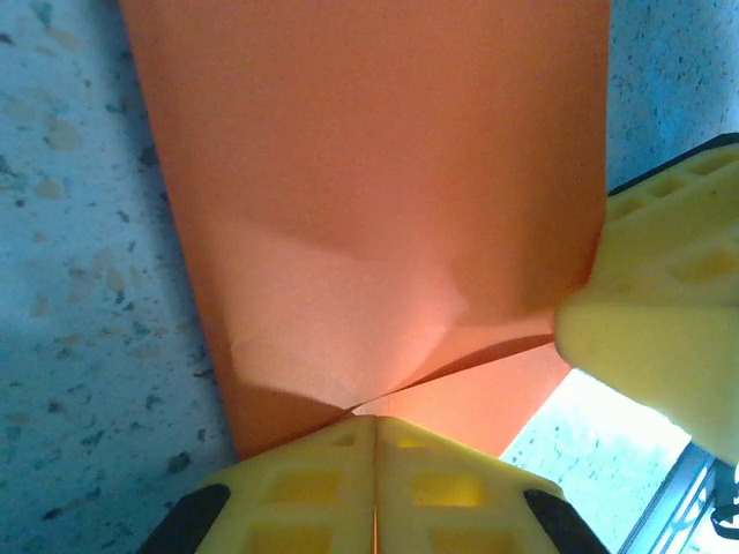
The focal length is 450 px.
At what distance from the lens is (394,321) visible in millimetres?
90

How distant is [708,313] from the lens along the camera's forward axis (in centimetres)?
7.5

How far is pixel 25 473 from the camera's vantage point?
0.06 m

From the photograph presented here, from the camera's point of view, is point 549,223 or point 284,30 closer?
point 284,30

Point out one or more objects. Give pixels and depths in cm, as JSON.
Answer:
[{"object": "paper", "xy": [370, 185], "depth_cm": 8.0}]

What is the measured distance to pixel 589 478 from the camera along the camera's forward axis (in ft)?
0.56

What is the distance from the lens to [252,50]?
0.06m

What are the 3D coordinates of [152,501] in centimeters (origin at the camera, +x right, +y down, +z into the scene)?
(-3.5, 3.6, 7.1)

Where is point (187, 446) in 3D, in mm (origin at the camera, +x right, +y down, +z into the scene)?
(-30, 28, 73)

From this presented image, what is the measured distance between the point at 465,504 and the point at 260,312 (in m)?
0.04

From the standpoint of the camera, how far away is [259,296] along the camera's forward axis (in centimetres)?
7.2

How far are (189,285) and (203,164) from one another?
1.8cm

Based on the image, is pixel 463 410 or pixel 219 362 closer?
pixel 219 362

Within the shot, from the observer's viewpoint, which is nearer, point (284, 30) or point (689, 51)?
point (284, 30)

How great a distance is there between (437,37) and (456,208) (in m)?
0.03

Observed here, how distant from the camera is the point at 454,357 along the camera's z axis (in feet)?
0.33

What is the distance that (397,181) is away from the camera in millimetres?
84

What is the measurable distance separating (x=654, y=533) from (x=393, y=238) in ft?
0.83
